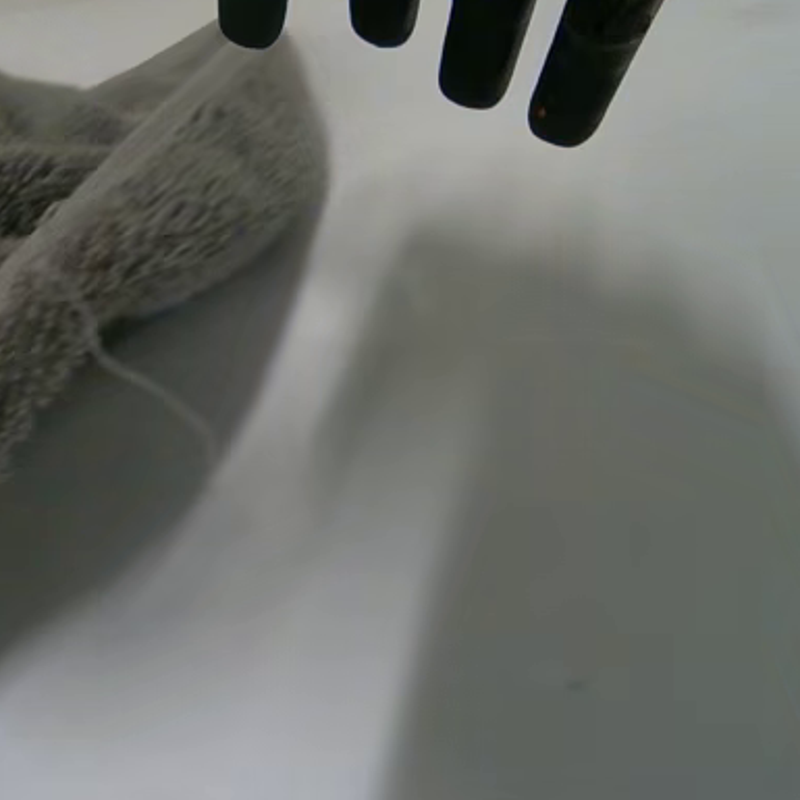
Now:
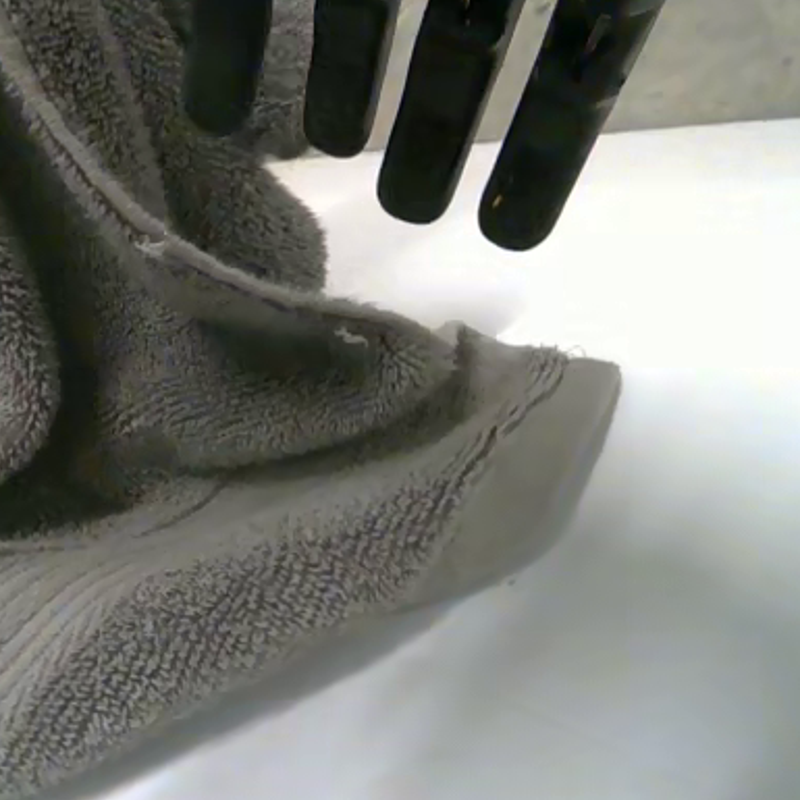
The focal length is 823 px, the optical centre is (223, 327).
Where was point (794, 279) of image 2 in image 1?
[320, 37]
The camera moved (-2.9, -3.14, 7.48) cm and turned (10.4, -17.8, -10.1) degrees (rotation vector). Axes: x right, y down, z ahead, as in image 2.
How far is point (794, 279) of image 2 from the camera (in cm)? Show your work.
Same point in image 1: (320, 37)
Lens distortion: too large to triangulate
Depth by eye: about 31.2 cm
